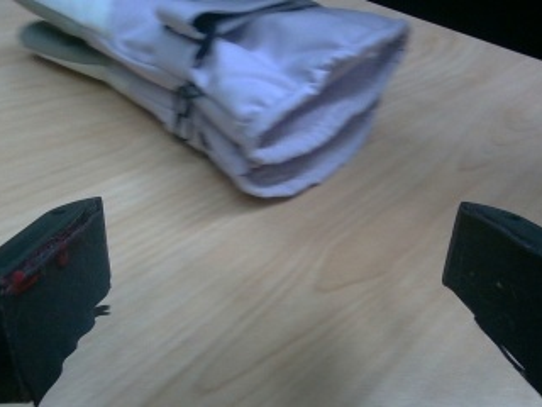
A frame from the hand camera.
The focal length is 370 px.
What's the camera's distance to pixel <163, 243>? 154 mm.
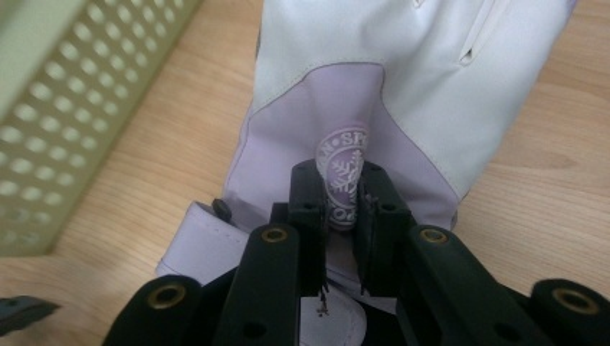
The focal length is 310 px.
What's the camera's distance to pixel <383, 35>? 86 mm.
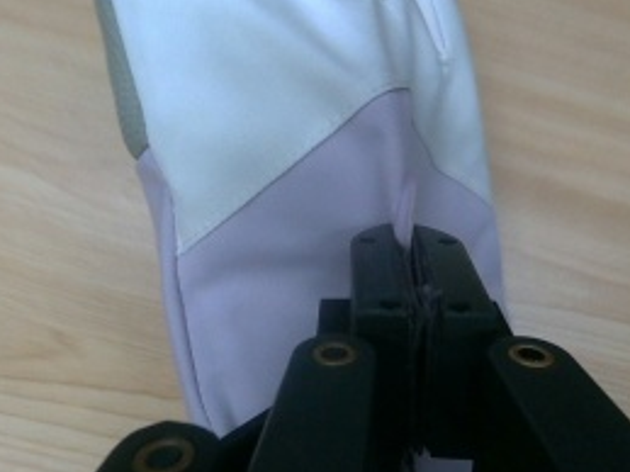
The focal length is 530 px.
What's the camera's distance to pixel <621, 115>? 209 mm.
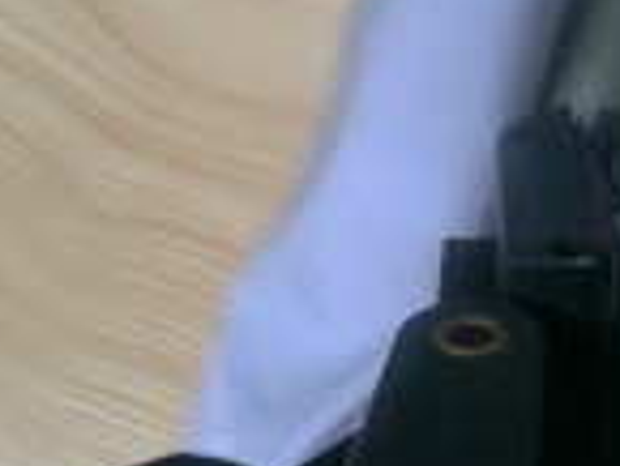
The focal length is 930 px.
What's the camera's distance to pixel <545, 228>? 81 mm.
